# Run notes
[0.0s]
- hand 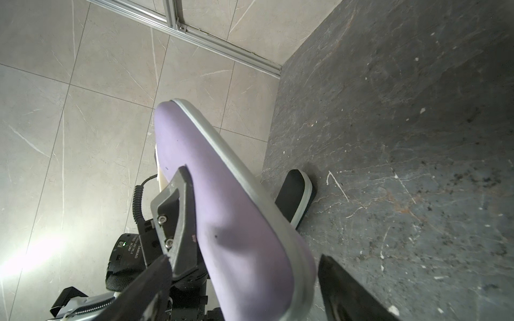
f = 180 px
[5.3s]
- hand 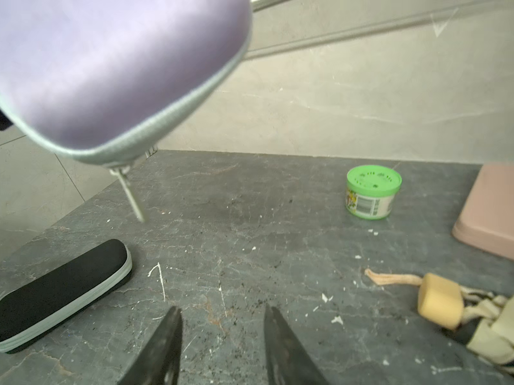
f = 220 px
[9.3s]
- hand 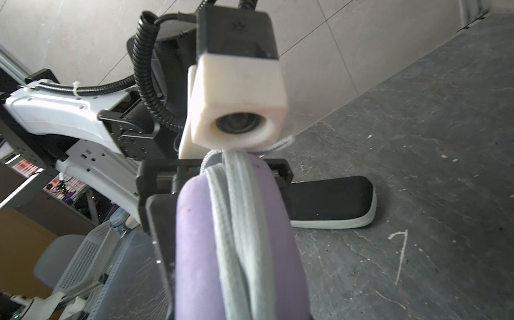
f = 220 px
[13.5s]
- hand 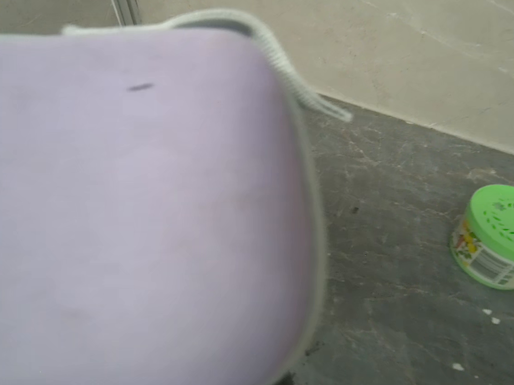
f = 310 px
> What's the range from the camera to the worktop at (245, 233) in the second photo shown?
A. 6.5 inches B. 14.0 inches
B.
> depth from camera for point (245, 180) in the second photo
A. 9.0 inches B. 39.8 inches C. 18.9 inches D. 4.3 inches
C.
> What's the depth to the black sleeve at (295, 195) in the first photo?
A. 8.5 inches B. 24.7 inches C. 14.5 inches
C.
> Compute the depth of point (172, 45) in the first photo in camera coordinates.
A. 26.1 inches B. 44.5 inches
A.
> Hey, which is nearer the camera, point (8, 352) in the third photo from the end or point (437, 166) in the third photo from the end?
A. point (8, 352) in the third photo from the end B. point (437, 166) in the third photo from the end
A.
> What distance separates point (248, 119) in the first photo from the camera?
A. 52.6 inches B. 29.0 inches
B.
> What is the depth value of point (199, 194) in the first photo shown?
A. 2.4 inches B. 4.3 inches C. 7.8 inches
B.
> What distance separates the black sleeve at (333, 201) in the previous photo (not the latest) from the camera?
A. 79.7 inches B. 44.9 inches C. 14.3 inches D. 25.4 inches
C.
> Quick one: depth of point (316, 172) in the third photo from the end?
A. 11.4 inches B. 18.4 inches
B.
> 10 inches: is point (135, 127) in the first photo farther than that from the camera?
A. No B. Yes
B.
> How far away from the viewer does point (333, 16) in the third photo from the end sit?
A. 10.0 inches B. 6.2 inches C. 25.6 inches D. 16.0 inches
D.
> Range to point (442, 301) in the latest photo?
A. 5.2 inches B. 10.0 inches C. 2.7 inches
B.
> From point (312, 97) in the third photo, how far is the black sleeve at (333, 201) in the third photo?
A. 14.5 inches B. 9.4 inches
A.
